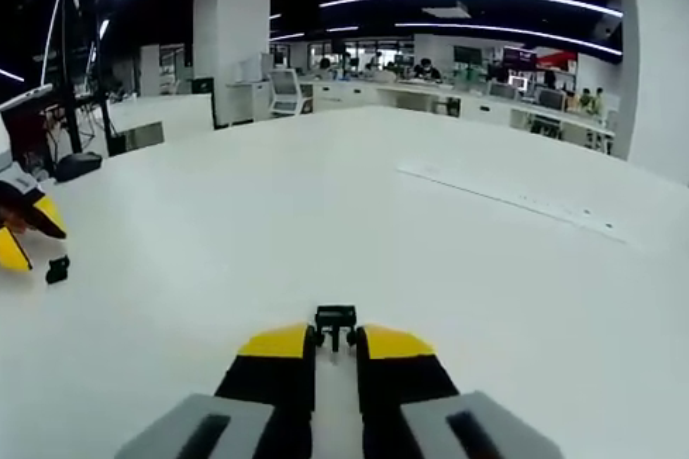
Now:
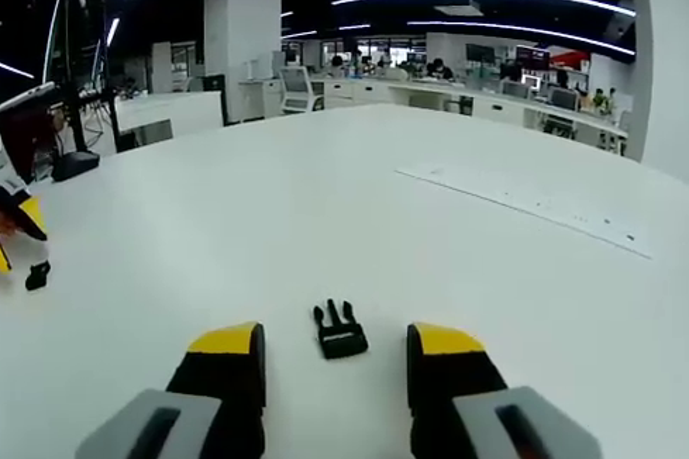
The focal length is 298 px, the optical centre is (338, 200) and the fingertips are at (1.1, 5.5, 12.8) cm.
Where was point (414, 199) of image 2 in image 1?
[409, 194]
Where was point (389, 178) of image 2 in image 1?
[381, 178]
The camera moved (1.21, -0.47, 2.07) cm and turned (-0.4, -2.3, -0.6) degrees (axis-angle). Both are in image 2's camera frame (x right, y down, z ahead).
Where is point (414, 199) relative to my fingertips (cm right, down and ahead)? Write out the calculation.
Same point in image 1: (409, 194)
Lens distortion: small
Without the rotation = (409, 194) rotated by (0.4, 2.3, 0.6) degrees = (422, 193)
Disparity in x = 422 − 414 = 8 px, too small to triangulate
Estimated depth ≈ 26.0 cm
Right of the camera ≈ 6.8 cm
Down from the camera ≈ -0.1 cm
From the fingertips = (right, down, depth) − fingertips = (6.8, -0.1, 26.0) − (1.1, 5.5, 12.8) = (5.7, -5.6, 13.2) cm
Would closing now pinch that exact spot? no
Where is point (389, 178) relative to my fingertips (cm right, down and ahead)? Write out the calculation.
Same point in image 1: (381, 178)
Lens distortion: small
Without the rotation = (381, 178) rotated by (0.4, 2.3, 0.6) degrees = (394, 176)
Disparity in x = 394 − 389 = 5 px, too small to triangulate
Estimated depth ≈ 30.9 cm
Right of the camera = (x − centre x) × depth / focal length = (389 − 338) × 30.9 / 298 = 5.3 cm
Down from the camera = (y − centre y) × depth / focal length = (178 − 200) × 30.9 / 298 = -2.3 cm
From the fingertips = (right, down, depth) − fingertips = (5.3, -2.3, 30.9) − (1.1, 5.5, 12.8) = (4.2, -7.8, 18.1) cm
Would closing now pinch that exact spot? no
